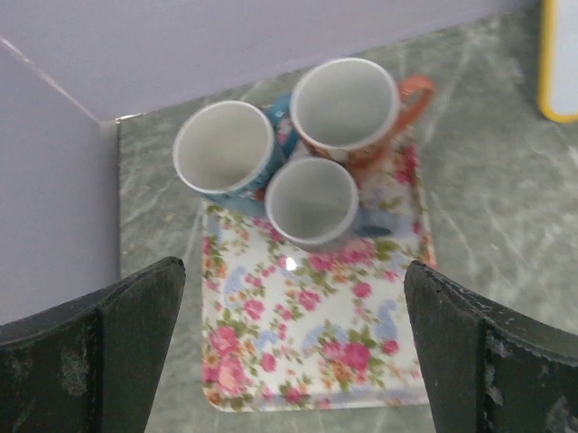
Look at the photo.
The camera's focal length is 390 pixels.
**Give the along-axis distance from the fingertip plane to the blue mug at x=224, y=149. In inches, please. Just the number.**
7.2

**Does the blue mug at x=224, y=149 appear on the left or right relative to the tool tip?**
left

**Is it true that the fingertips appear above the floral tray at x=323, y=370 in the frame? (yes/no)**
yes

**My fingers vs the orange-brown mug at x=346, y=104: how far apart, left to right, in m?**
right by 0.038

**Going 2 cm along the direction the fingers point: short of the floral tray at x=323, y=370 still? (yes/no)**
yes

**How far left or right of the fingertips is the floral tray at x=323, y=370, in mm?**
right by 20

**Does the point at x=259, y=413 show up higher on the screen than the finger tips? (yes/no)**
no

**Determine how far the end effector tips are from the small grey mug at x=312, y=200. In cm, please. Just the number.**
16.7

